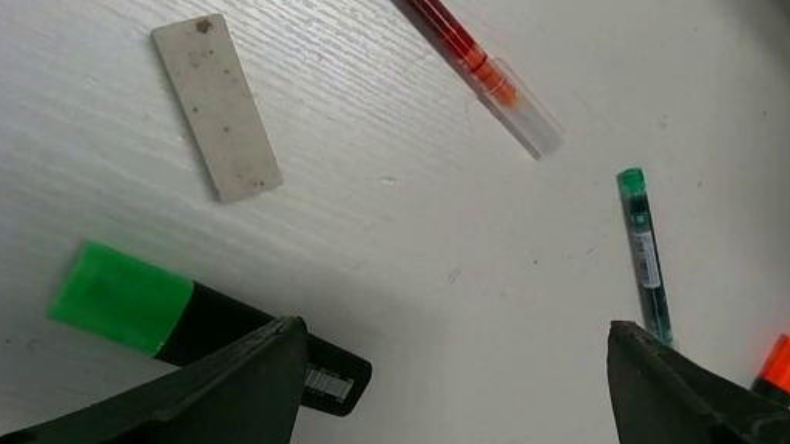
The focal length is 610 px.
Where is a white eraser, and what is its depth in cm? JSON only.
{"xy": [198, 51], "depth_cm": 17.6}
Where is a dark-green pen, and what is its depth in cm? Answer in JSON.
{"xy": [630, 181], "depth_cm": 27.4}
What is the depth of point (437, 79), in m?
0.224
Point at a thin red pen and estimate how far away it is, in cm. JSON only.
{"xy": [492, 80], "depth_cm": 22.9}
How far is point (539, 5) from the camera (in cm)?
23.6
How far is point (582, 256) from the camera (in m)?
0.278
